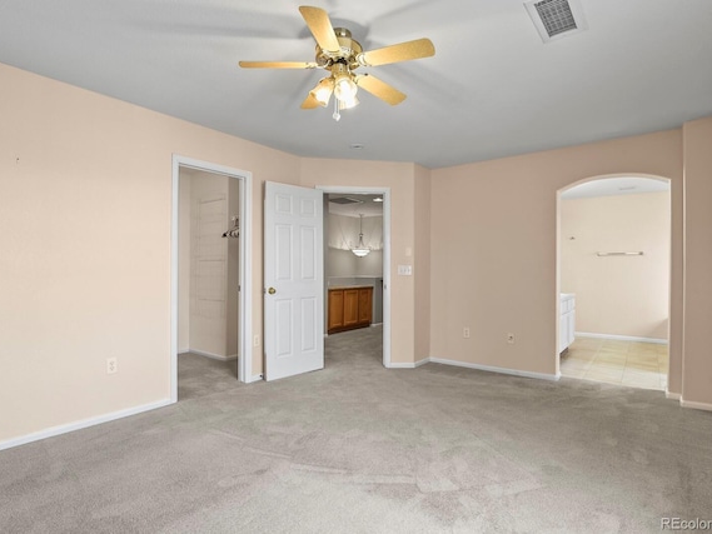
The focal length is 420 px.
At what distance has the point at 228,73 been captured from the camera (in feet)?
8.90

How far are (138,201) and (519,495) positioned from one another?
3298mm

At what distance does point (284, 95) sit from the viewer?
121 inches

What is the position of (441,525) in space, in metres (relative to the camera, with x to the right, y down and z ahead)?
(0.38, 1.17, 1.90)

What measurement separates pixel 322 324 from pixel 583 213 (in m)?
5.35

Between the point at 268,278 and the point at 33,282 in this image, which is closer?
the point at 33,282

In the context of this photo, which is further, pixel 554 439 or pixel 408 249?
pixel 408 249

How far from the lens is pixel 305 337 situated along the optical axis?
462cm

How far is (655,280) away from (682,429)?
14.9 feet

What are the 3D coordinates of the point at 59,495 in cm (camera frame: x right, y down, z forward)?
(-152, 117, 208)

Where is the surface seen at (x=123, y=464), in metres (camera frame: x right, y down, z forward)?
(-1.38, 1.17, 2.42)

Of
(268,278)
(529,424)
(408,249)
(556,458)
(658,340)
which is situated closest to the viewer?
(556,458)

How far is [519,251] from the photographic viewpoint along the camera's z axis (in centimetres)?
475

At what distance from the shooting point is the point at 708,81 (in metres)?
2.89

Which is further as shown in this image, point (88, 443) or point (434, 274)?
point (434, 274)

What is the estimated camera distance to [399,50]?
78.3 inches

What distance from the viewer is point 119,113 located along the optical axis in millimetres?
3169

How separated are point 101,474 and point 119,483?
7.0 inches

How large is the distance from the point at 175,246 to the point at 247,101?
137cm

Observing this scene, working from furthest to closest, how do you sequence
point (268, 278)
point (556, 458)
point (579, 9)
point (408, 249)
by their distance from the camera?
1. point (408, 249)
2. point (268, 278)
3. point (556, 458)
4. point (579, 9)

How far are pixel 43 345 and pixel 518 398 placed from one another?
12.4ft

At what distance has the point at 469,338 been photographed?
5075 mm

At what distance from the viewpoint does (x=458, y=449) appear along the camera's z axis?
8.85 ft
